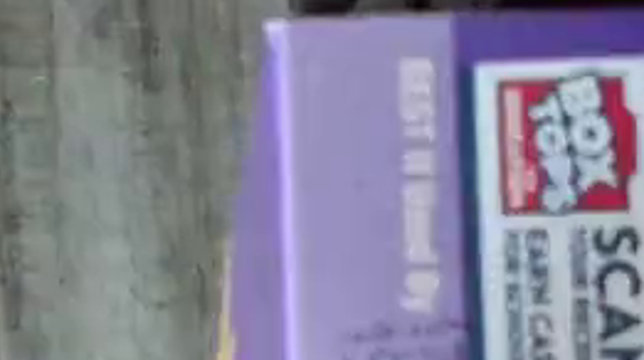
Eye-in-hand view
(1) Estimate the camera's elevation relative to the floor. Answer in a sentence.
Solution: It's 398 mm up.
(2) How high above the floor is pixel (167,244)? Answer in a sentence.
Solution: It's 0 mm up.
